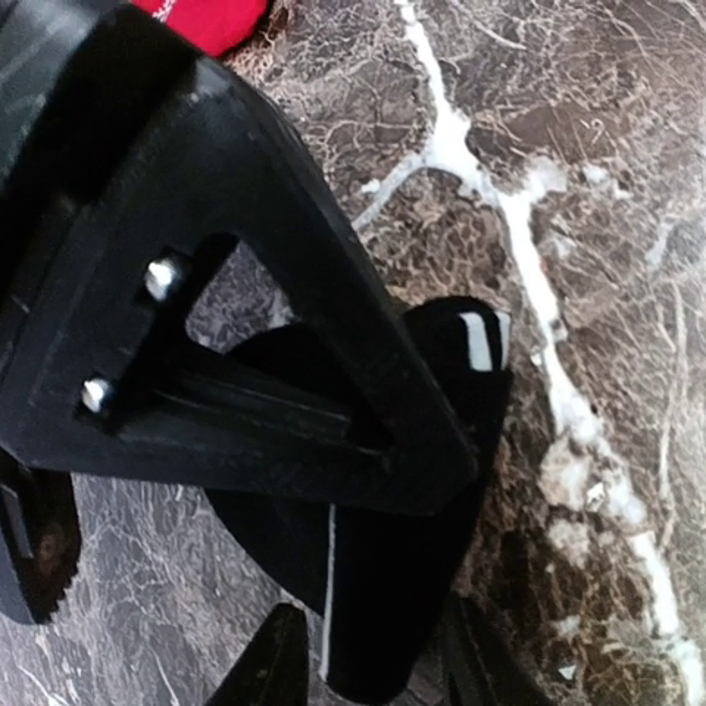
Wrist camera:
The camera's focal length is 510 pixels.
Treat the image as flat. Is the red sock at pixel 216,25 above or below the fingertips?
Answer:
Above.
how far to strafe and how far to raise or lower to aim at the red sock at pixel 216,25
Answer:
Left: 0.060 m, then up: 0.138 m.
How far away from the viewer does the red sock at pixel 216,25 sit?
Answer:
0.163 m.
